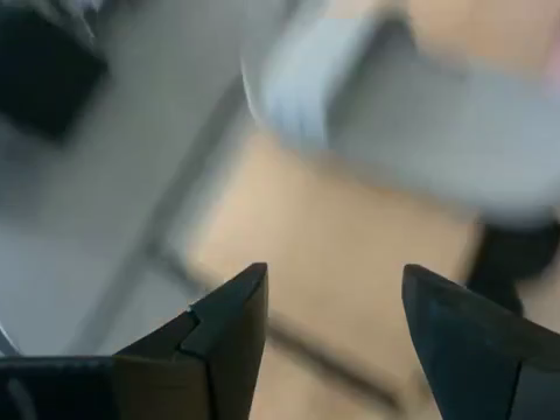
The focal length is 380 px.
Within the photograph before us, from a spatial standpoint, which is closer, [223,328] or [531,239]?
[223,328]

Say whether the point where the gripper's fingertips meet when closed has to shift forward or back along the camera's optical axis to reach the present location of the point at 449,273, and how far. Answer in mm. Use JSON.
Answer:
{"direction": "forward", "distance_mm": 109}

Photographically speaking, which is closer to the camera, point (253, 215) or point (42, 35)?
point (253, 215)

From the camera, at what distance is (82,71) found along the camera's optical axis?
230.0 centimetres

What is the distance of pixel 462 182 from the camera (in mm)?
208

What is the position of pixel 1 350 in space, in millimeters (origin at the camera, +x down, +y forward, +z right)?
(701, 1943, -1384)

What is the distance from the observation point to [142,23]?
2.573 m

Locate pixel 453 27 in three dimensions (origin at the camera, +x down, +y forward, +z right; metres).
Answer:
(-0.139, 0.278, 0.131)

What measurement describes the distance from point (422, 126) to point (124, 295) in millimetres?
1754

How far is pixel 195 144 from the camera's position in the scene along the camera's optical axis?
1913 millimetres

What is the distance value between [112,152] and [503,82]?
2.247 meters

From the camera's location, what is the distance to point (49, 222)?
2.176 metres

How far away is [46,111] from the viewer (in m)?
2.204

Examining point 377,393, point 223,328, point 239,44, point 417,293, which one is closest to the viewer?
point 223,328

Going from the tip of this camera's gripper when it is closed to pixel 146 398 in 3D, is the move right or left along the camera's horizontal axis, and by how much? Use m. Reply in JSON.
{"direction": "left", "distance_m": 0.031}

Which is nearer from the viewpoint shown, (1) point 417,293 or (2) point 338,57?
(1) point 417,293

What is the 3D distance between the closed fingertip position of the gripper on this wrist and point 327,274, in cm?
14.5

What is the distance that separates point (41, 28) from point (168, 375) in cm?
256.6

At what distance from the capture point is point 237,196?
12.26 inches

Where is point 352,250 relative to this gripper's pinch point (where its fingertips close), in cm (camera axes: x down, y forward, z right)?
(0.7, 14.1, 3.2)

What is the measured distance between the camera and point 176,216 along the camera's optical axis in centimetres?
178.2

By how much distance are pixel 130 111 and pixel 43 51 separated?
0.512 meters

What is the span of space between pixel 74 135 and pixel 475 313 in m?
2.716

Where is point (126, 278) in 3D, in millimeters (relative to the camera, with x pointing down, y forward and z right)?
(313, 1769, -700)

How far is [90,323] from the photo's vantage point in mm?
1760

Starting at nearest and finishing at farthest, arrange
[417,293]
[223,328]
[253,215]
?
[223,328]
[417,293]
[253,215]

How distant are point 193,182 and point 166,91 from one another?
689mm
